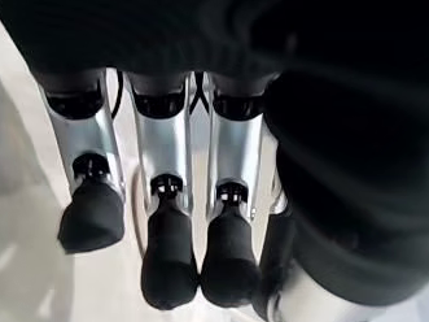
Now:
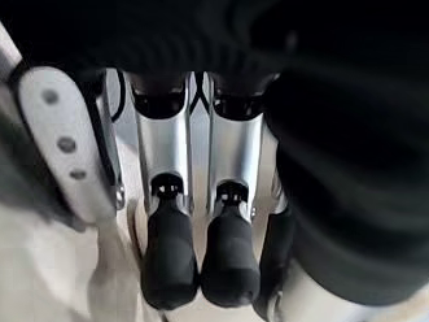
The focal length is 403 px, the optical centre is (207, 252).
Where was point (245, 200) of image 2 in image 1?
on the gripper
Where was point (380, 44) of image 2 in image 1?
on the gripper
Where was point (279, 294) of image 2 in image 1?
on the gripper
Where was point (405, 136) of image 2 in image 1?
on the gripper
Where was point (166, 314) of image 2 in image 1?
hidden
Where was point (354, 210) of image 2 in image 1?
on the gripper
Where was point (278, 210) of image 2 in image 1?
on the gripper
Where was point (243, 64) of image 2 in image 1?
on the gripper
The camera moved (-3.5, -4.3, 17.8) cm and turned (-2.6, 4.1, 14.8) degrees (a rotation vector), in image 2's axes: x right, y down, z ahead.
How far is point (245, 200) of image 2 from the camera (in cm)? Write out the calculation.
Match in image 1: it moves with the camera, so can't triangulate
Estimated depth: about 14.4 cm
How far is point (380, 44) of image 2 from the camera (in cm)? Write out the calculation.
Match in image 1: it moves with the camera, so can't triangulate
Estimated depth: about 4.8 cm
